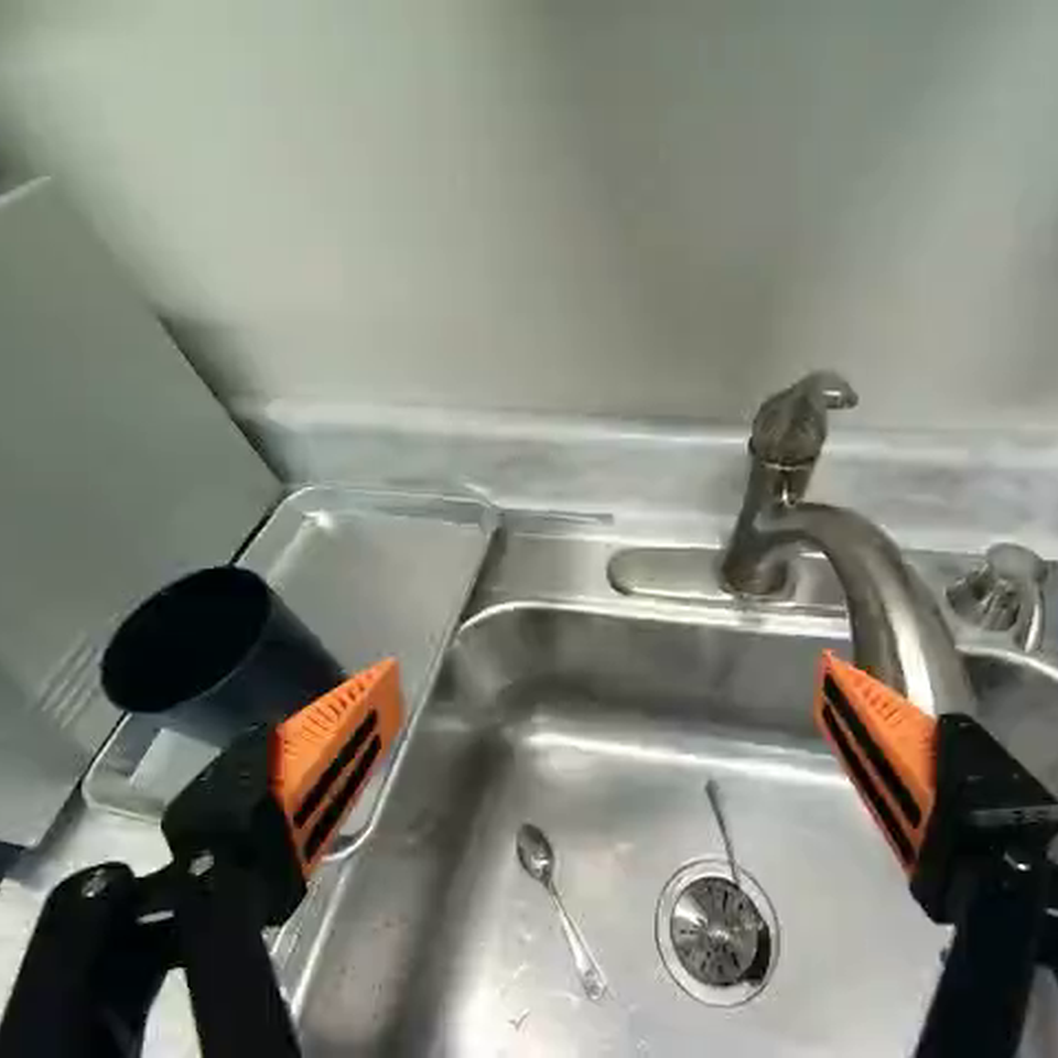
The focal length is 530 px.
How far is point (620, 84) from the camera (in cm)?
30.5
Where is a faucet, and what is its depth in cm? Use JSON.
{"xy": [884, 596], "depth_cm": 23.0}
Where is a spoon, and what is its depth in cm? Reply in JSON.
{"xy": [560, 904], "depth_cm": 50.1}
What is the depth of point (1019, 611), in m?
0.43
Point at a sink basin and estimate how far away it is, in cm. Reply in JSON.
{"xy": [607, 774], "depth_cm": 57.0}
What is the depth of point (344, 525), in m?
0.56
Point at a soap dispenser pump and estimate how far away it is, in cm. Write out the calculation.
Pixel: (1001, 591)
Edges: (983, 634), (1025, 549)
Apparent size = √((1025 − 983)² + (634 − 549)²) = 95 px
Actual size ≈ 7.8 cm
Depth = focal length × actual size / apparent size = 530 × 7.8 / 95 = 43.5 cm
